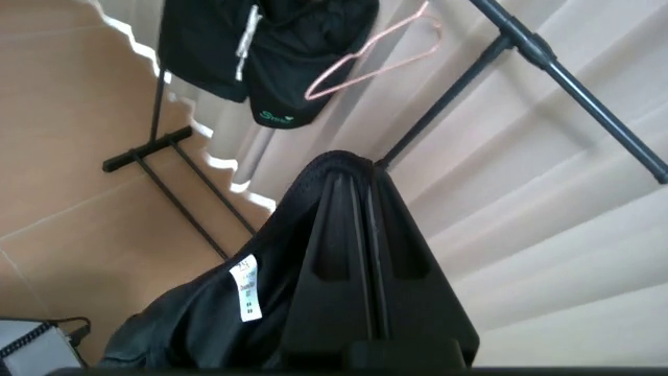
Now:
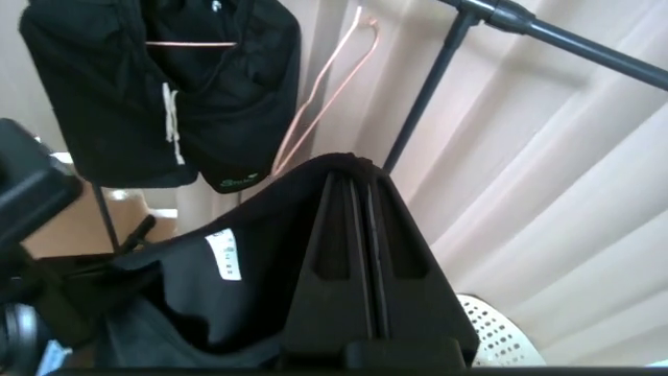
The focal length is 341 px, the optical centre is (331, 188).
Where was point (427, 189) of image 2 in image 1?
[429, 196]
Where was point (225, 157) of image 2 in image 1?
[275, 90]
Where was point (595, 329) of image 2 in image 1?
out of view
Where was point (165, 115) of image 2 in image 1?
[244, 32]
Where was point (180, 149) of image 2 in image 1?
[242, 67]
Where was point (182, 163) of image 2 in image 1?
[239, 79]
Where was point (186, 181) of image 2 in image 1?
[235, 99]
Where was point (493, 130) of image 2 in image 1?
[504, 162]
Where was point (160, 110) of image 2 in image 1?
[242, 25]
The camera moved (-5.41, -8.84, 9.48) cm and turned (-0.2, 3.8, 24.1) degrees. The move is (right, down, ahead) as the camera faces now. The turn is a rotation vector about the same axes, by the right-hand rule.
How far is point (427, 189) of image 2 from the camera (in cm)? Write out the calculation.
Match in image 1: (429, 196)
Lens distortion: small
Without the rotation = (429, 196) rotated by (0.2, -3.8, -24.1) degrees = (400, 159)
Shift in y = 159 - 189 = -30 px
Pixels from centre = 159 - 188 = -29 px
Depth = (focal length * move down - pixels from centre * move ahead) / shift = (341 * (-8.84) - (-29) * 9.48) / (-30) = (-3014.44 - (-274.92)) / (-30) = -2739.52 / (-30) = 91.3 cm
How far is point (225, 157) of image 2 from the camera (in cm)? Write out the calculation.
Match in image 1: (275, 90)
Lens distortion: small
Without the rotation = (275, 90) rotated by (0.2, -3.8, -24.1) degrees = (216, 124)
Shift in y = 124 - 157 = -33 px
Pixels from centre = 124 - 188 = -64 px
Depth = (focal length * move down - pixels from centre * move ahead) / shift = (341 * (-8.84) - (-64) * 9.48) / (-33) = (-3014.44 - (-606.72)) / (-33) = -2407.72 / (-33) = 73.0 cm
